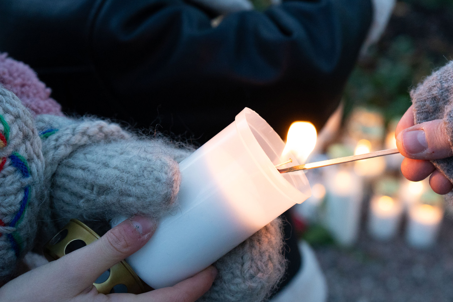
- farther from camera: the perforated gold tin at (108, 278) than the blurred candle in background at (343, 203)? Answer yes or no.
- no
- what depth is the grave candle at (220, 200) at
- roughly 0.294 metres
- hey which is further back, the surface at (363, 235) or the surface at (220, 117)
- the surface at (363, 235)
- If I'm looking through this camera, how far away is the surface at (17, 211)?
- roughly 0.301 metres
- Work out how far the surface at (248, 101) is from the camera's viewpoint.
- roughly 0.461 metres
